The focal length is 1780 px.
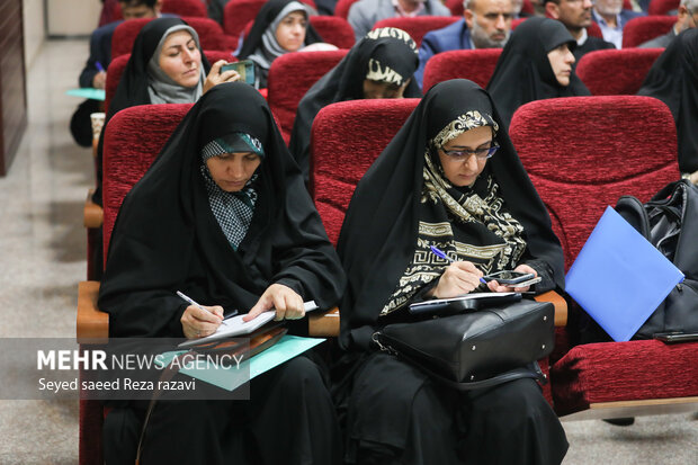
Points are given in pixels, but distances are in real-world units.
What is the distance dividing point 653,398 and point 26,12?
499 inches

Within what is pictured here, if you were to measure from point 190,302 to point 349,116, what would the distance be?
1.28 m

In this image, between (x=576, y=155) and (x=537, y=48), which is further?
(x=537, y=48)

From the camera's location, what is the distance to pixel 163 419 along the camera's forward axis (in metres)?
4.10

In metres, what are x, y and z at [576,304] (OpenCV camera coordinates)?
(0.66, 0.21, 5.19)

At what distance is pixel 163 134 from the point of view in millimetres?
5178

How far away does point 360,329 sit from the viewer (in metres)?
4.64

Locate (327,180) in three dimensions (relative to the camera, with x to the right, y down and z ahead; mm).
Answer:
(-67, -158, 5447)

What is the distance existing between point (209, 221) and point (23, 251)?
3.90 m

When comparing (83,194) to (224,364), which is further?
(83,194)

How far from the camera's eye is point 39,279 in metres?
7.66

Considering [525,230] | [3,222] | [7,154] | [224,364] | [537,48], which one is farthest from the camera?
[7,154]

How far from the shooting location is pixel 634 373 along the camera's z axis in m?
4.57

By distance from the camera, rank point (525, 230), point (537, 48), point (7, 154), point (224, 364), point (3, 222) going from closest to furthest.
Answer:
point (224, 364) < point (525, 230) < point (537, 48) < point (3, 222) < point (7, 154)

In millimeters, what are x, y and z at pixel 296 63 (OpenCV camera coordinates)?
(-222, -715, 7541)

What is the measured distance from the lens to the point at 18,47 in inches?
472

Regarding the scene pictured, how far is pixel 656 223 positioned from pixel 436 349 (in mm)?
1238

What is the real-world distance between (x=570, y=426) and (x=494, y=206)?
105 cm

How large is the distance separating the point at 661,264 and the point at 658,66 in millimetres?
2799

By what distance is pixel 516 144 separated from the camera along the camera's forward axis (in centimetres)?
554

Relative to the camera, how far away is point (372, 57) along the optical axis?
21.7 ft

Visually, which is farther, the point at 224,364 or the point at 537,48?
the point at 537,48

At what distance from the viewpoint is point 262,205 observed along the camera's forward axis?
4744 mm
